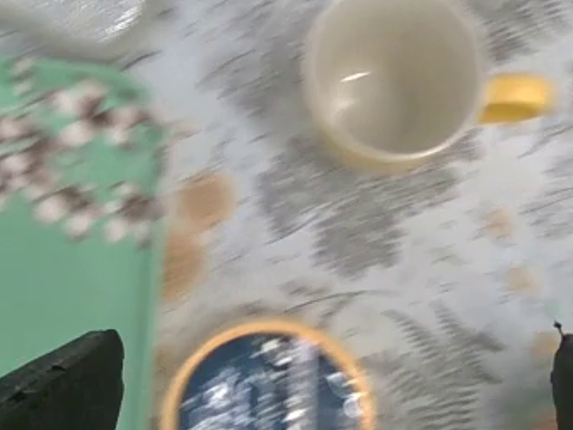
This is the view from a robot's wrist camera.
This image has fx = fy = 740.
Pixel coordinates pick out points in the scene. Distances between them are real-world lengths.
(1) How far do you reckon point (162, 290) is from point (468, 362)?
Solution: 17.7 cm
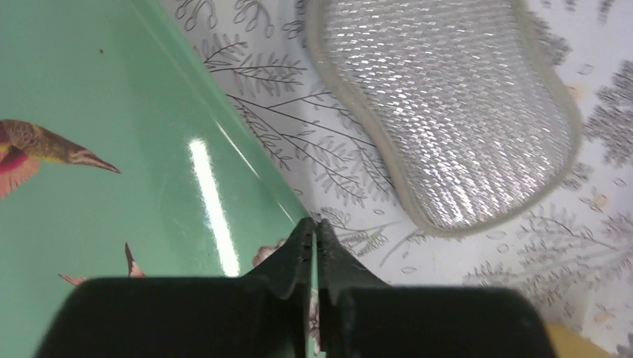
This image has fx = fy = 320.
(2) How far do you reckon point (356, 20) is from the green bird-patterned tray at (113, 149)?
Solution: 12.0 cm
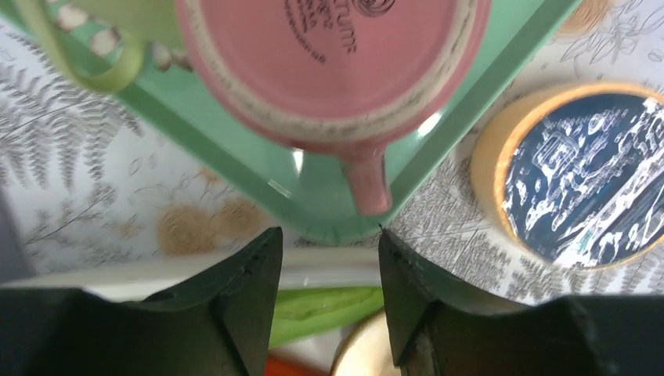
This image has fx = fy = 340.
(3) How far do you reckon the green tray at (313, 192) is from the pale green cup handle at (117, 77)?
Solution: 12.8 cm
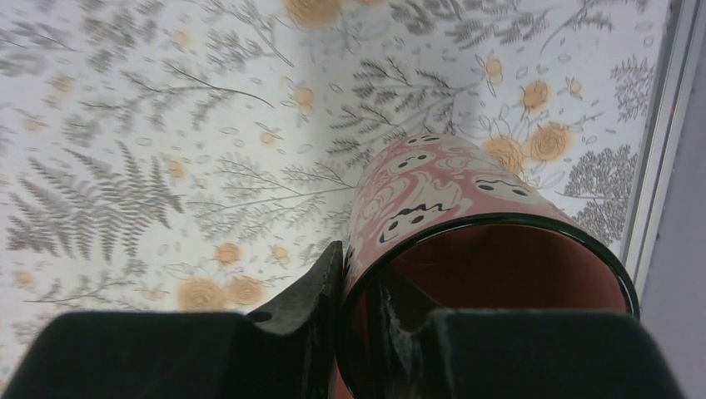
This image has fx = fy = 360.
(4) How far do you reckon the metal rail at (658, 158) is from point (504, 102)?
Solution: 13.8 cm
